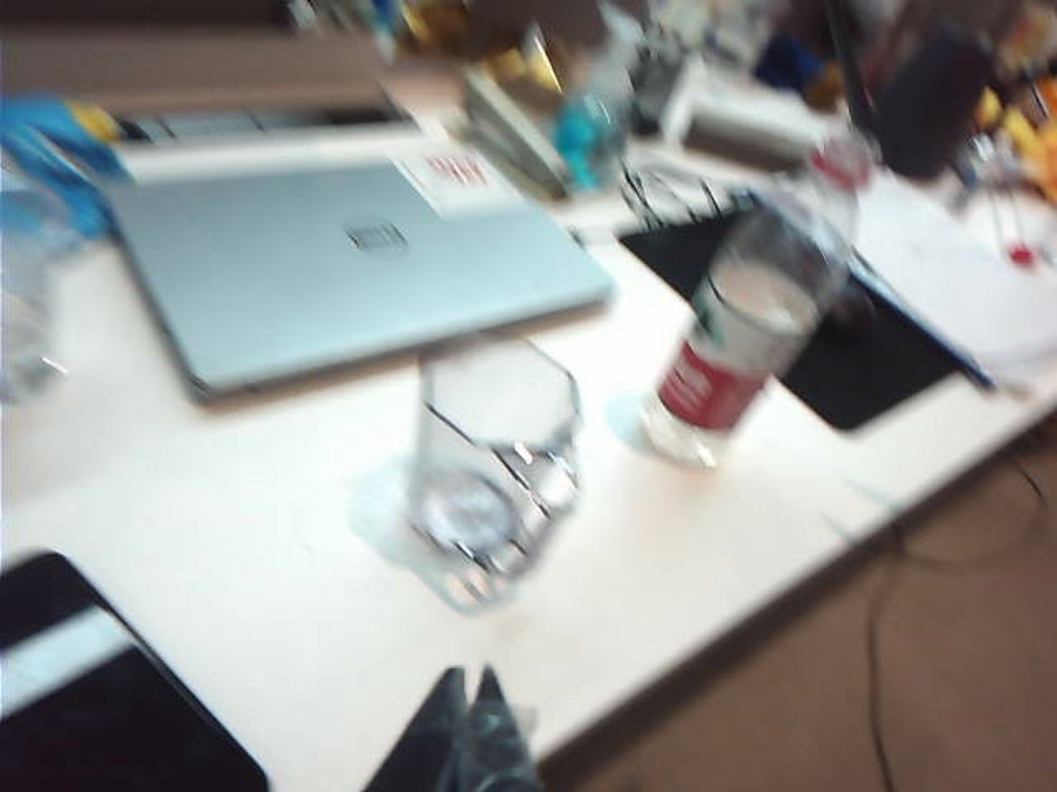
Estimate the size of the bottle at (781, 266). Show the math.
Actual size ≈ 22.3 cm
Endpoints: (661, 451), (864, 141)
Size in the image = √((864 - 661)² + (451 - 141)²) = 371 px
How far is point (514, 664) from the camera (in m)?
0.372
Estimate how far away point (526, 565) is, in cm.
38.8
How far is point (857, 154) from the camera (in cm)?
37.6
